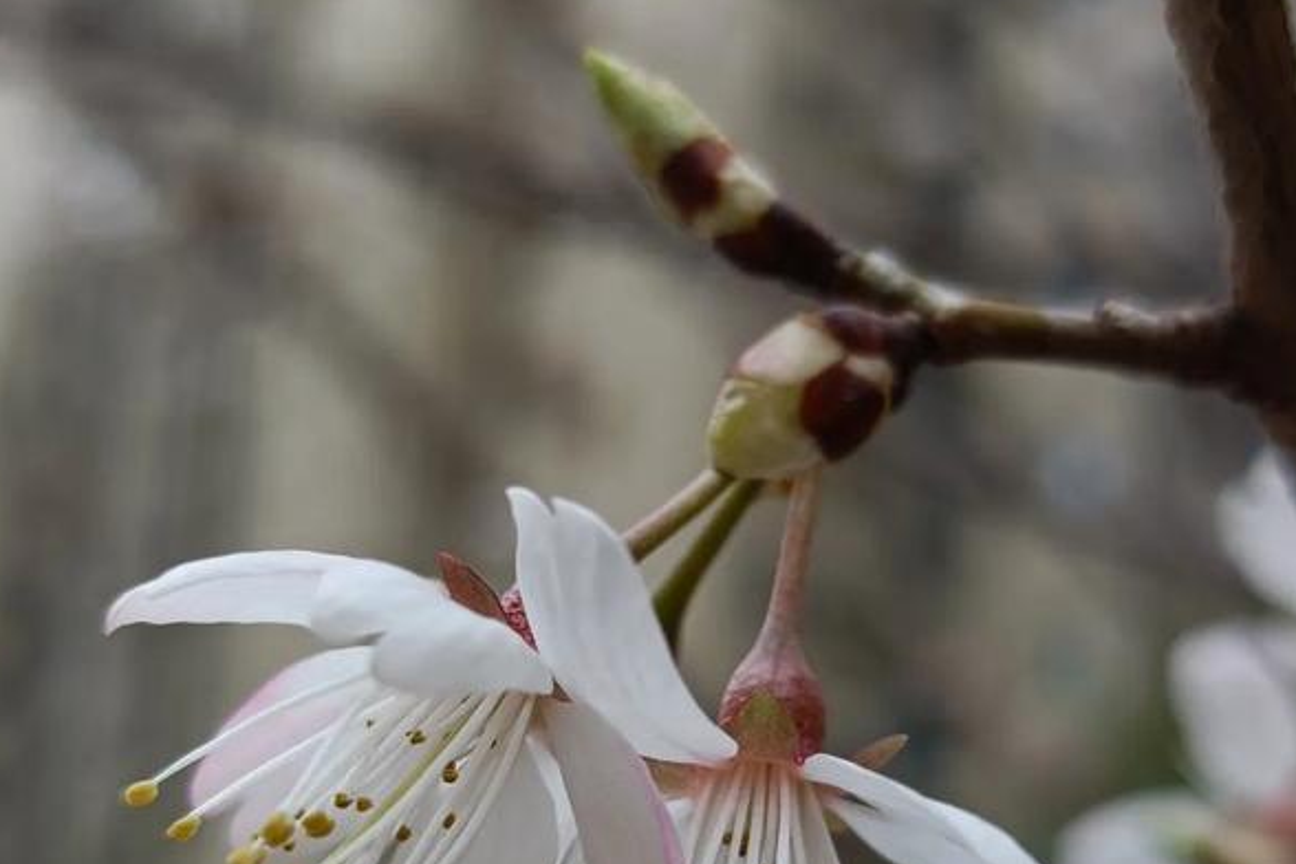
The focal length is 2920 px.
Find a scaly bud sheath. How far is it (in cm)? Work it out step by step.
Pixel: (715, 184)
Opposite edges: (587, 65), (847, 294)
Span in pixels = sqrt((847 - 587)^2 + (294 - 65)^2) = 346 px
Physical span: about 1.1 cm
Distance = focal length * physical span / span in pixels = 2920 * 1.1 / 346 = 9.3 cm
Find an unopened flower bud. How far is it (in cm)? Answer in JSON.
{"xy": [807, 395], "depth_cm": 8.6}
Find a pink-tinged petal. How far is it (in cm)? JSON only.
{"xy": [966, 860], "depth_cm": 9.7}
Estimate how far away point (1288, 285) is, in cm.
8.5
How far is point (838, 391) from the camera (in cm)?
8.6
